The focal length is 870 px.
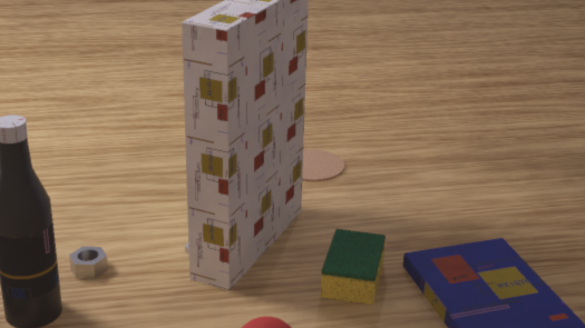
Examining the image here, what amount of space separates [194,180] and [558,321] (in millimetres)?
430

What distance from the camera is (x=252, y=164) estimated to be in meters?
1.004

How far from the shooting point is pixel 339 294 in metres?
1.003

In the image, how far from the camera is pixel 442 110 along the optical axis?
150.9 cm

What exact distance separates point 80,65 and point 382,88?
1.863 ft

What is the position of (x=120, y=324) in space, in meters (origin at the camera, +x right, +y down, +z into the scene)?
(-0.186, 0.174, 0.964)

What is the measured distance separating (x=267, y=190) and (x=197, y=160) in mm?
130

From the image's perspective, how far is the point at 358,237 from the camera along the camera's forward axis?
105.9 centimetres

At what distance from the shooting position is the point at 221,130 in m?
0.931

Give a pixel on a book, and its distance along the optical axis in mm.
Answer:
(495, 302), 978 mm

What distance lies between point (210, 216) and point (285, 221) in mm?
176

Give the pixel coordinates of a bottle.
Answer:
[23,232]

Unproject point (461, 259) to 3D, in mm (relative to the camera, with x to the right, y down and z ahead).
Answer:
(206, 116, 1056)

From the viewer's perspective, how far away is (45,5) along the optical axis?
6.505ft

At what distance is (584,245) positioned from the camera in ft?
3.696

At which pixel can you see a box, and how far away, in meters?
(244, 126), 0.963 meters

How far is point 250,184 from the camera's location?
101.0cm
